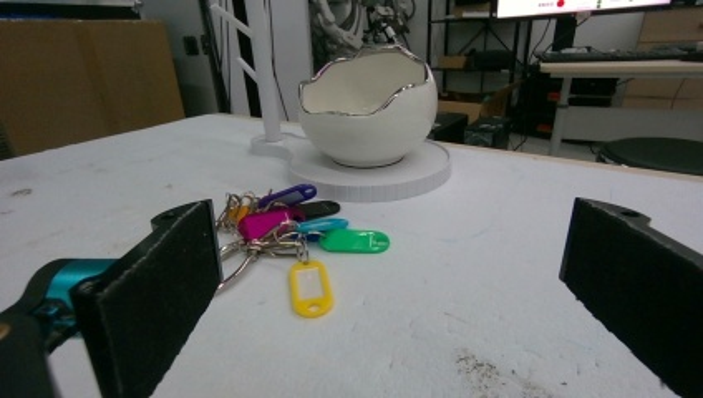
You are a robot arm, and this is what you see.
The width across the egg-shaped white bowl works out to 12 cm.
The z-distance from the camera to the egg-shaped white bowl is 29 cm.
